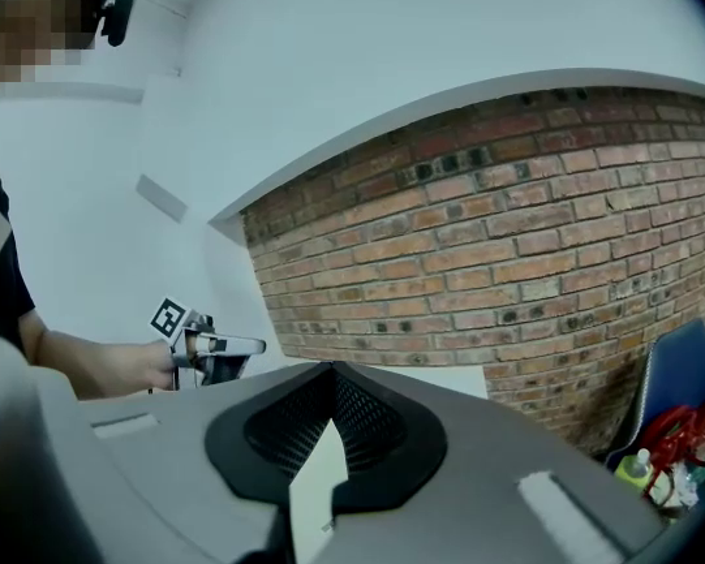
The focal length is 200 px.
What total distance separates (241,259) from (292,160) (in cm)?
51.5

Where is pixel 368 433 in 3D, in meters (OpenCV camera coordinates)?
(0.008, 0.067, 0.077)

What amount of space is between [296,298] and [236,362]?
0.454 meters

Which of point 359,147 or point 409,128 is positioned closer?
point 409,128

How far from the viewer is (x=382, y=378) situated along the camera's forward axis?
0.091 meters

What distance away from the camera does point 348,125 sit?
1.099 ft

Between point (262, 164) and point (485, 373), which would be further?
point (485, 373)

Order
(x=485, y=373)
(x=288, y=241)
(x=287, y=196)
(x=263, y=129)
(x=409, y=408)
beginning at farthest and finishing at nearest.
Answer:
(x=288, y=241), (x=287, y=196), (x=485, y=373), (x=263, y=129), (x=409, y=408)

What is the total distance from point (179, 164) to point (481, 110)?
99.4cm

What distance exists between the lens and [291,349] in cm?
82.9

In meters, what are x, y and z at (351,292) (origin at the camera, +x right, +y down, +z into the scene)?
(-0.004, 0.033, 0.623)

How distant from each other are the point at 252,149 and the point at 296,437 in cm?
62.4

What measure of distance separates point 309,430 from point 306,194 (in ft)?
2.055

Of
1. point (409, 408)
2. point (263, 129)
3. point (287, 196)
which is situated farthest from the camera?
point (287, 196)

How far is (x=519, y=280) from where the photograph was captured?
1.381ft

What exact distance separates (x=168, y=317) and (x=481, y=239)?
0.650 m

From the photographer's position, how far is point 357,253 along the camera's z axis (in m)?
0.577

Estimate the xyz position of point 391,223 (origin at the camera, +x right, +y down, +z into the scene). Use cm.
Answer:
(10.6, -15.6, 51.1)

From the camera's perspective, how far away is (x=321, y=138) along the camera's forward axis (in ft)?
1.195

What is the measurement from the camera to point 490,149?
358 mm

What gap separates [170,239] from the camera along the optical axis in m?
0.601

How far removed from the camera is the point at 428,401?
7.2 cm

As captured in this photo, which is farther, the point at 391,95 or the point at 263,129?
the point at 263,129
